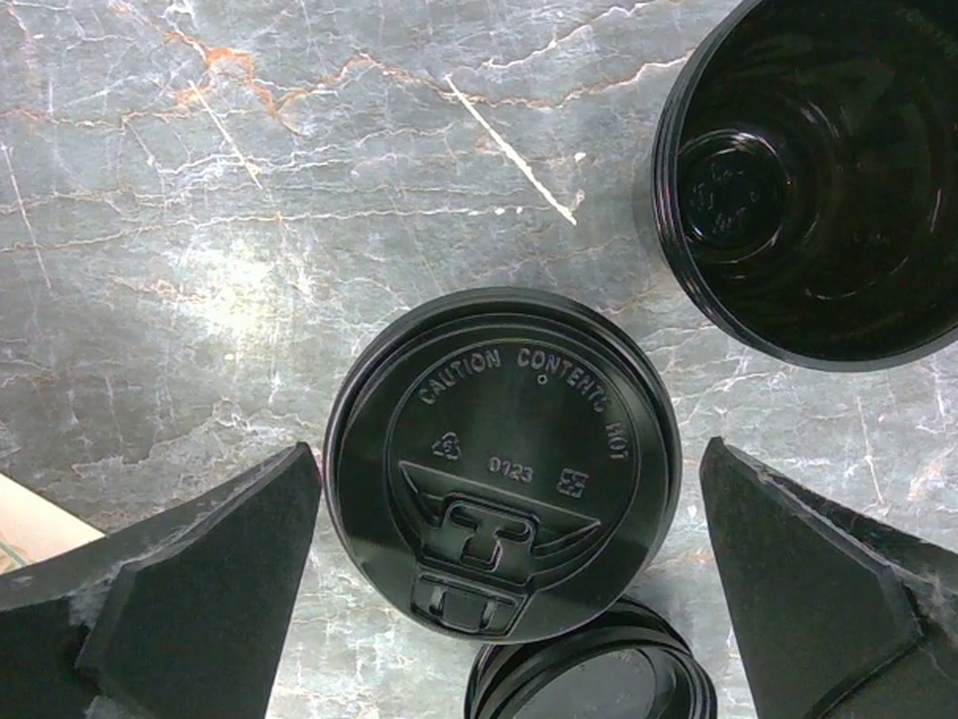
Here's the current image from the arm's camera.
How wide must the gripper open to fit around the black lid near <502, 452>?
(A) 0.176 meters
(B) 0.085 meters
B
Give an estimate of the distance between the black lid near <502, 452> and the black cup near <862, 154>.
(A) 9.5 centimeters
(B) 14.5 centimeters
B
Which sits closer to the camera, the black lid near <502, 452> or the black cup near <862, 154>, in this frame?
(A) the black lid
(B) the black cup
A
